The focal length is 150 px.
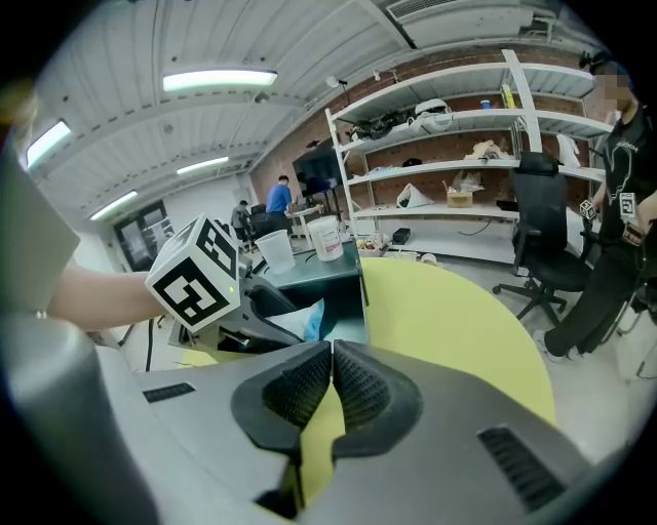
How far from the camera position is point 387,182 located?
2.117m

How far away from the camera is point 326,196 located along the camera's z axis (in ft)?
9.035

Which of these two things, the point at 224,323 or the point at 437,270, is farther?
the point at 437,270

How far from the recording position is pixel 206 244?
0.369ft

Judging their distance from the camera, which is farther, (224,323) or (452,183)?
(452,183)

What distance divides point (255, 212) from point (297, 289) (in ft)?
11.088

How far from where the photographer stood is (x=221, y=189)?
13.739 feet

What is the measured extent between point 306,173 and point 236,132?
83.22 inches

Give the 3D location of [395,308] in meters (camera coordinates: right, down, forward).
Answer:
(0.111, 0.073, 0.253)

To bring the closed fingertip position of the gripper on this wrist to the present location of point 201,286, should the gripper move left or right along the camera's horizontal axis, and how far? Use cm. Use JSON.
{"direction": "left", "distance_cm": 9.7}

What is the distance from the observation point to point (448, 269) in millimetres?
1503

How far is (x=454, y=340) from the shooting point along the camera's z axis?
164mm

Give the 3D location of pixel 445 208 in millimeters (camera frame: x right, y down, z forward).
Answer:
(1109, -563, 1272)

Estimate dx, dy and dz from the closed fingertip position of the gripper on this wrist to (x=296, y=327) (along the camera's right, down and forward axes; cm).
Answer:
(-4.4, 3.7, 10.8)

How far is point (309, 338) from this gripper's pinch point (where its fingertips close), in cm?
11.6

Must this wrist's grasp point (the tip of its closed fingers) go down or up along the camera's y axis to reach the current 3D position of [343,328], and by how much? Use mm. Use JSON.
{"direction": "down", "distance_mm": 44}

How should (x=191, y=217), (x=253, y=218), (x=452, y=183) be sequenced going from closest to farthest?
(x=452, y=183), (x=253, y=218), (x=191, y=217)

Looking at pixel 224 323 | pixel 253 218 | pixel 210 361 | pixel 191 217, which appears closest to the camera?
pixel 224 323

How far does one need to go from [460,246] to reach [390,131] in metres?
1.436

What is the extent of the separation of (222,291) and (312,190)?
9.725ft

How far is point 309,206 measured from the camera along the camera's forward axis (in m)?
3.328

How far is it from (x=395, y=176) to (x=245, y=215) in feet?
12.147

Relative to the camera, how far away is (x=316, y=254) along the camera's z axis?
34.6 centimetres

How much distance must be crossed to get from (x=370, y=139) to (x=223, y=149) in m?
3.804

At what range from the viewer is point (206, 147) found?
2.476 meters

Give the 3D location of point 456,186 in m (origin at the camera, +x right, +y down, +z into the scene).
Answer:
(1.296, -0.833, 1.253)

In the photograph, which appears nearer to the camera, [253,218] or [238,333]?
[238,333]
